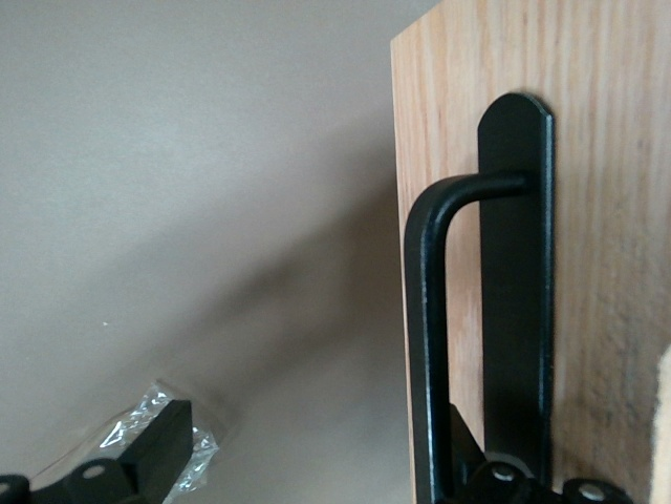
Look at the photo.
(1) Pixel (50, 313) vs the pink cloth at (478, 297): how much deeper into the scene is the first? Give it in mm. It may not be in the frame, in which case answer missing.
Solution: missing
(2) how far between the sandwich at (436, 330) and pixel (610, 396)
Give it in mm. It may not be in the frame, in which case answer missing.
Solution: missing
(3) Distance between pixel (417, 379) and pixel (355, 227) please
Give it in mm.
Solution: ~251 millimeters.
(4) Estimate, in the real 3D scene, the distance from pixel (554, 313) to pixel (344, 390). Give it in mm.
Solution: ~291 millimeters.
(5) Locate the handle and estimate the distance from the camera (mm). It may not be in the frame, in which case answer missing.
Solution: (429, 316), 101 millimeters
